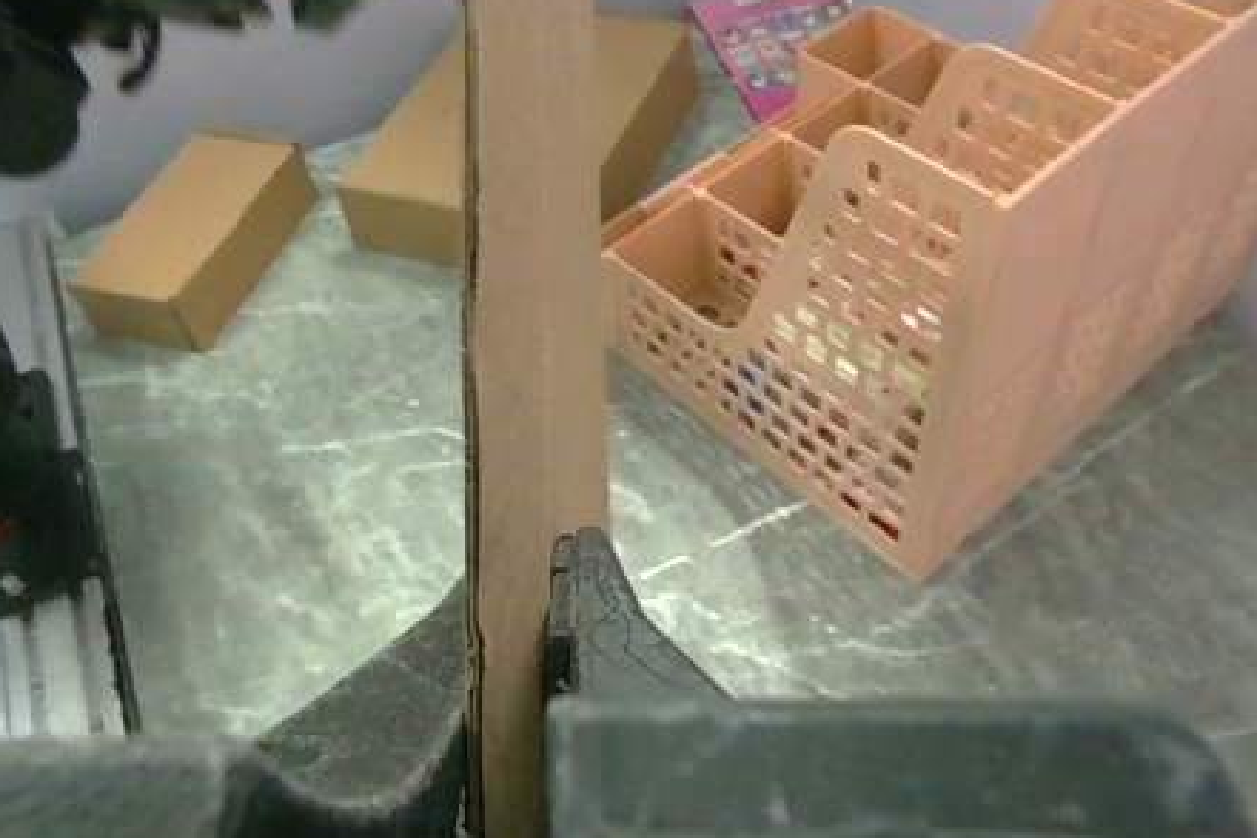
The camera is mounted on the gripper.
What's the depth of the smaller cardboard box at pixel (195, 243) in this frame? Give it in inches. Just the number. 31.6
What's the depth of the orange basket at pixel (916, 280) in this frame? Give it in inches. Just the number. 19.1
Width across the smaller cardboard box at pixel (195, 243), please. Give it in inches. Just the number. 4.4
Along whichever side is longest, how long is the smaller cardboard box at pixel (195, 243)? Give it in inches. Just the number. 7.5
